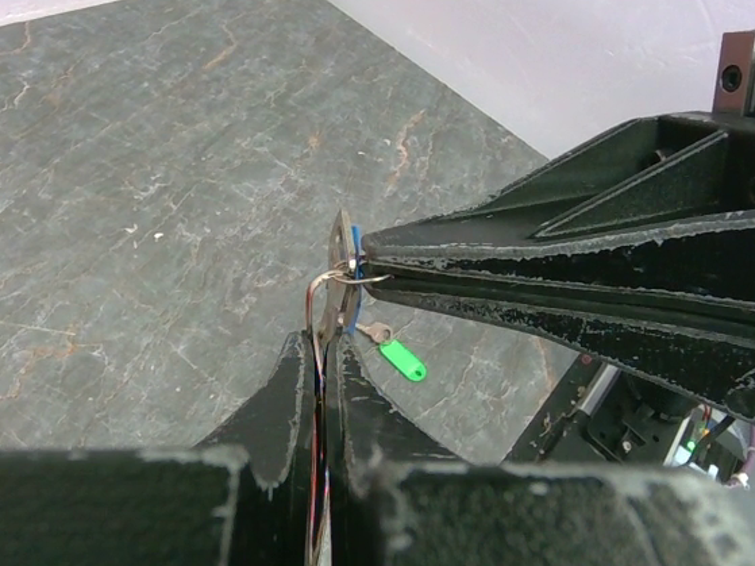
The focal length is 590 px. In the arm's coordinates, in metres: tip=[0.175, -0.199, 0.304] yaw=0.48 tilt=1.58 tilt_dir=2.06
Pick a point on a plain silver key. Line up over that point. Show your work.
Plain silver key: at (374, 331)
Where the gripper would land: below the image
Offset right in the image ≈ 0.115 m
Offset up in the image ≈ 0.217 m
Image right, in the arm's axes = (cos(yaw), sin(yaw)) = (cos(0.48), sin(0.48)) = (0.887, 0.462)
Image up, in the arm's axes = (-sin(yaw), cos(yaw)) = (-0.462, 0.887)
Move = offset right * image right + offset up * image up = 0.115 * (0.887, 0.462) + 0.217 * (-0.462, 0.887) = (0.002, 0.246) m
Goal = tip + move = (0.175, -0.199) + (0.002, 0.246) = (0.177, 0.047) m
Length of the move = sqrt(0.002^2 + 0.246^2) = 0.246 m
Lined up before moving (within 0.02 m)? 0.246 >= 0.02, so no
